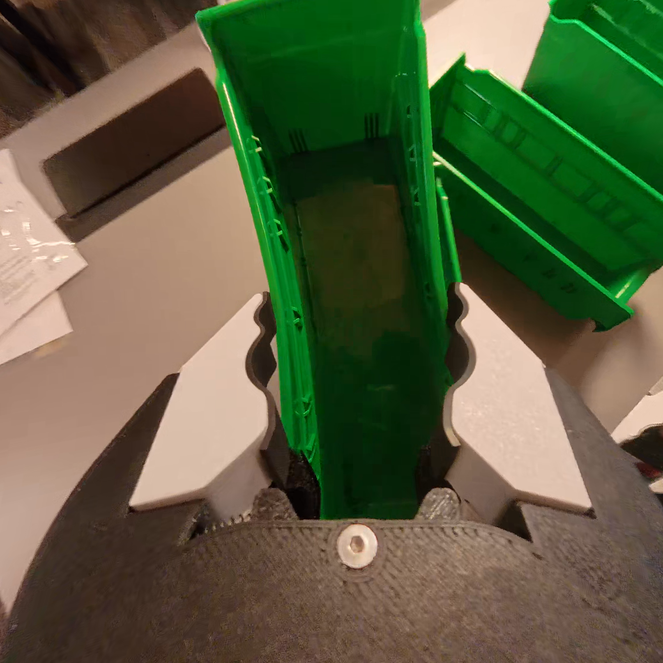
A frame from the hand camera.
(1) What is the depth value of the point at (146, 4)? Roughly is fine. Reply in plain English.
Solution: About 60 inches from the camera.
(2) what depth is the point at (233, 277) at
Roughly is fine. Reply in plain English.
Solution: 17 inches.
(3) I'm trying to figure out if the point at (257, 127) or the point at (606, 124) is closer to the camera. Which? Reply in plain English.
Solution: That would be the point at (257, 127).
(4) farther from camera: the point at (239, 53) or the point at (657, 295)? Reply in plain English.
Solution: The point at (657, 295) sits farther back.
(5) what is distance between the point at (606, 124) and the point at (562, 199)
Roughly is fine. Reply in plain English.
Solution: I get 4 inches.
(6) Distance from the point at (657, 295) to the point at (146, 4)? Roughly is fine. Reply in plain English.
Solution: It comes to 87 inches.
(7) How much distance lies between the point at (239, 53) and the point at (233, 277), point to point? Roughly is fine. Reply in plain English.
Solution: The distance is about 11 inches.
